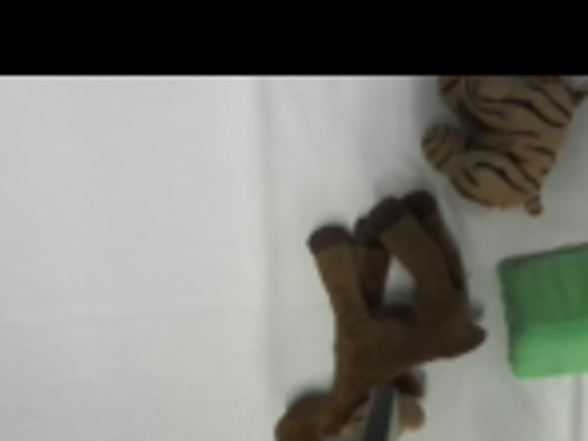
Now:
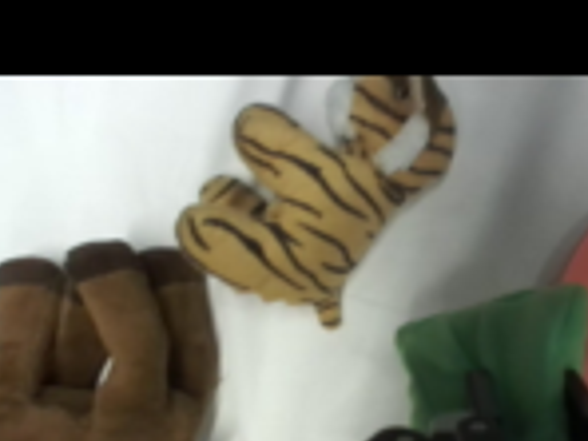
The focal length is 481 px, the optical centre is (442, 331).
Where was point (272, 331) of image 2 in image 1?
[491, 231]
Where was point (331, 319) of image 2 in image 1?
[535, 209]
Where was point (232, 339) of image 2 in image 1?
[465, 245]
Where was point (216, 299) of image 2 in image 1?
[448, 219]
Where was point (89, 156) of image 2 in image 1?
[333, 142]
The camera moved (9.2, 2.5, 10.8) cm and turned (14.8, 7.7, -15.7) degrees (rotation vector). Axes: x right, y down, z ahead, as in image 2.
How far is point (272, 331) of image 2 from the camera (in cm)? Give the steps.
Same point in image 1: (491, 231)
Lens distortion: small
Without the rotation = (491, 231) rotated by (-14.8, -7.7, 15.7) degrees = (434, 363)
Shift in x = 434 - 272 = 162 px
Pixels from centre = 434 - 442 = -8 px
Depth = (focal length * move right - pixels from centre * move ahead) / shift = (481 * 9.2 - (-8) * 10.8) / 162 = (4425.2 - (-86.4)) / 162 = 4511.6 / 162 = 27.8 cm
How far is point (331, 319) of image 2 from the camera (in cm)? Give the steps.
Same point in image 1: (535, 209)
Lens distortion: small
Without the rotation = (535, 209) rotated by (-14.8, -7.7, 15.7) degrees = (480, 355)
Shift in x = 480 - 331 = 149 px
Pixels from centre = 480 - 442 = 38 px
Depth = (focal length * move right - pixels from centre * move ahead) / shift = (481 * 9.2 - 38 * 10.8) / 149 = (4425.2 - 410.4) / 149 = 4014.8 / 149 = 26.9 cm
